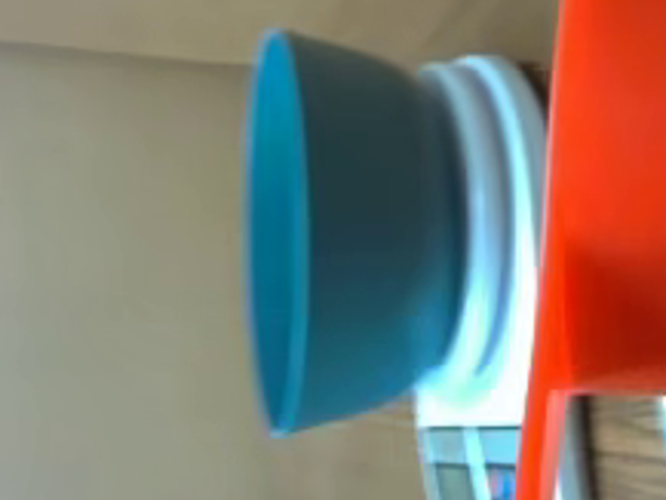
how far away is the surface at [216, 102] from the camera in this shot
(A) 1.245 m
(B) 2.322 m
(A)

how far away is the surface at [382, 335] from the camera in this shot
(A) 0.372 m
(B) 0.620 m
(A)

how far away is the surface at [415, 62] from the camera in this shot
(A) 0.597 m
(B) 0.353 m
(A)

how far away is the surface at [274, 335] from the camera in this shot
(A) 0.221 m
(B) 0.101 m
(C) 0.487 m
(C)

